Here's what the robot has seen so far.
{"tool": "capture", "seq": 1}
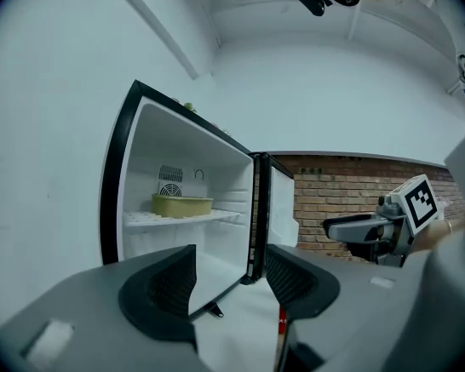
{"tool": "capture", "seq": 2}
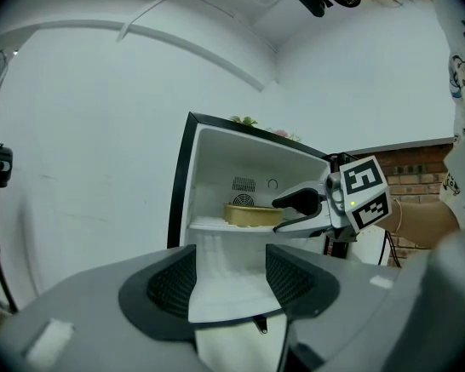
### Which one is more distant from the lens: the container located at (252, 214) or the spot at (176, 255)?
container located at (252, 214)

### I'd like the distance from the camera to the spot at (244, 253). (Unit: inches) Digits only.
17.4

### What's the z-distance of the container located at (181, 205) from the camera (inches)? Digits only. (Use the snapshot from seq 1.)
11.1

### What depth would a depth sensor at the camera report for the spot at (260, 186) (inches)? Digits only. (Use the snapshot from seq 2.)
18.9

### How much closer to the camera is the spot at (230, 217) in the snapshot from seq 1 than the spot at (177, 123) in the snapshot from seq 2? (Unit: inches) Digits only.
6.3

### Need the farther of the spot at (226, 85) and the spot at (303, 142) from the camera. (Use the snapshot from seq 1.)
spot at (226, 85)

